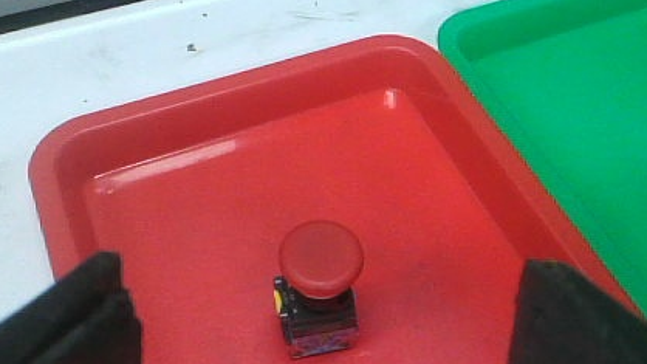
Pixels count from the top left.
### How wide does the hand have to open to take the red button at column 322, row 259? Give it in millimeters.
36

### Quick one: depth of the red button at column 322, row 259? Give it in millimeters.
338

